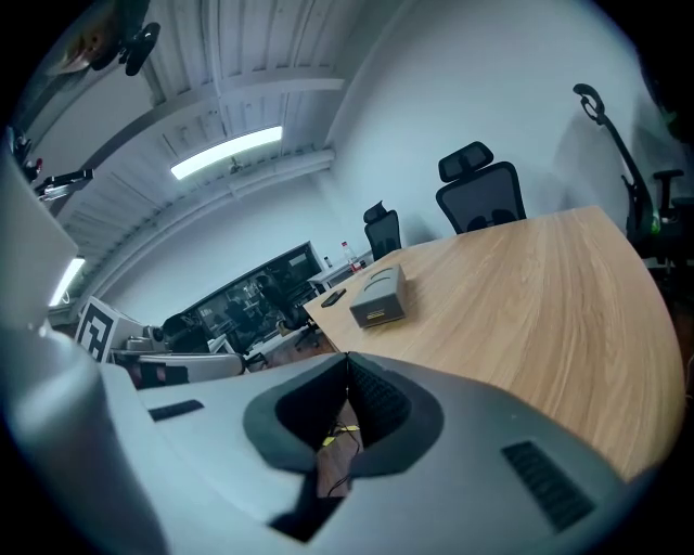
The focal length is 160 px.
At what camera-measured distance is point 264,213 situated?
2.660 metres

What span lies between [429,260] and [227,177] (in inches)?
130.06

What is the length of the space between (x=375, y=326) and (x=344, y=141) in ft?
8.786

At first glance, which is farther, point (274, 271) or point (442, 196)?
point (274, 271)

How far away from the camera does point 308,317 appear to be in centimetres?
215.2

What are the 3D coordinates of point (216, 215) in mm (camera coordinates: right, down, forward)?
(-2338, -1070, 2366)

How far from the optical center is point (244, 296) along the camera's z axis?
2625mm

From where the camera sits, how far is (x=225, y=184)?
182.9 cm

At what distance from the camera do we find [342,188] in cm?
268.6

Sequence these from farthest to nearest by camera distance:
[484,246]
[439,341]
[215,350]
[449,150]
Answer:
[215,350]
[449,150]
[484,246]
[439,341]

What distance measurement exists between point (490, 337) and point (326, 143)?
10.191 feet

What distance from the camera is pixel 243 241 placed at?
2551 mm

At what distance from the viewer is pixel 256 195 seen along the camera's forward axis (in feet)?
8.530

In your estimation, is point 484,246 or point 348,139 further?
point 348,139

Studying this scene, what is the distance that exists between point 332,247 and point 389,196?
149.0 cm

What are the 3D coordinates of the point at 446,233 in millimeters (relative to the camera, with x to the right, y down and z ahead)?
(1069, -446, 1578)

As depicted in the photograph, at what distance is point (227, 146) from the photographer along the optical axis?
1.145m

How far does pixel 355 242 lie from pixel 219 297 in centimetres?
271.8

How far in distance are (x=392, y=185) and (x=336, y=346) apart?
6.686 ft

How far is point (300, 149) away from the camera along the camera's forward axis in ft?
8.320

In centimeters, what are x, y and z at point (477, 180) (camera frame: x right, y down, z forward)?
(80.0, -58.0, 75.9)

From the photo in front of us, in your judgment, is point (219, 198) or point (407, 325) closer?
point (407, 325)

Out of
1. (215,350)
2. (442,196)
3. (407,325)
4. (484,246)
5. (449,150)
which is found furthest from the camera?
(215,350)
